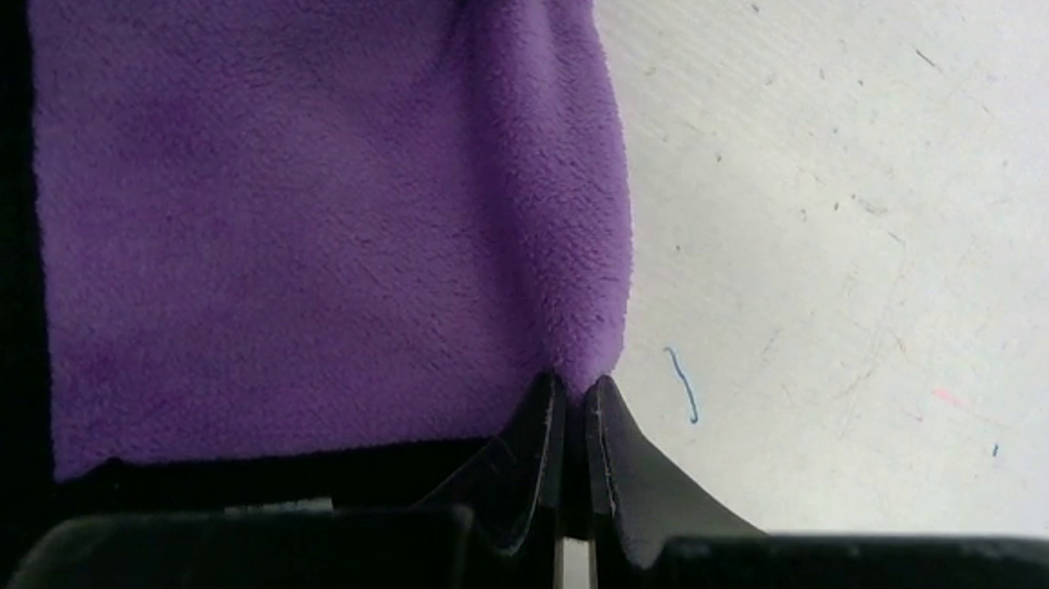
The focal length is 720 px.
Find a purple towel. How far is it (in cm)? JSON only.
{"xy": [317, 189], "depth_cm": 15.6}
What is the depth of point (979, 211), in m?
0.254
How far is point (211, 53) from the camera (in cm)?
14.9
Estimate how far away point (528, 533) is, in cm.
7.1
